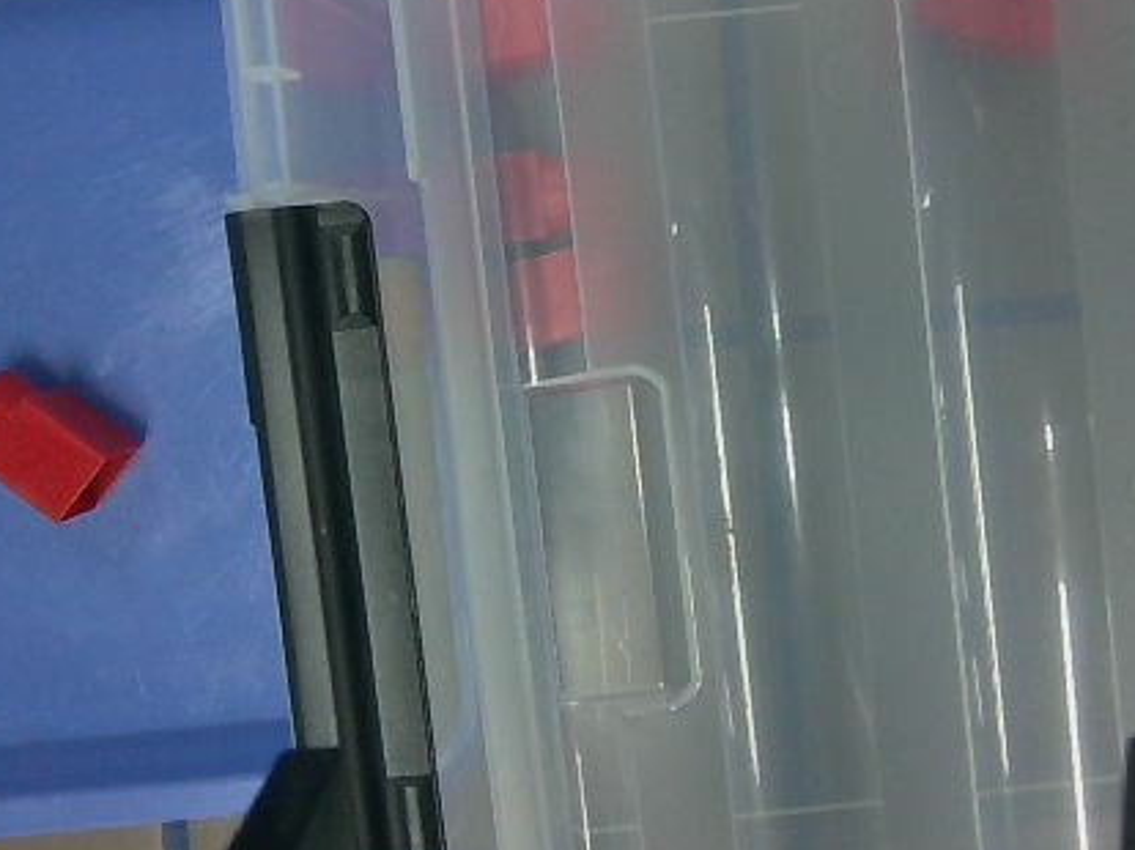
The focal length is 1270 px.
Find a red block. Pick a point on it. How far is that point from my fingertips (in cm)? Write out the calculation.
Where the fingertips would meet: at (728, 770), depth ≈ 16.0 cm
Red block: at (53, 448), depth ≈ 45.1 cm
Ahead = object depth − fingertip depth = 45.1 − 16.0 = 29.1 cm
Right of the fingertips ≈ -21.7 cm
Down from the fingertips ≈ -1.0 cm
Distance = √(ahead² + right² + down²) = √(29.1² + (-21.7)² + (-1.0)²) = 36.3 cm
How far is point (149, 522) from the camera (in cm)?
48.1
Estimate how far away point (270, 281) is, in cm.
29.9
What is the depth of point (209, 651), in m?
0.483
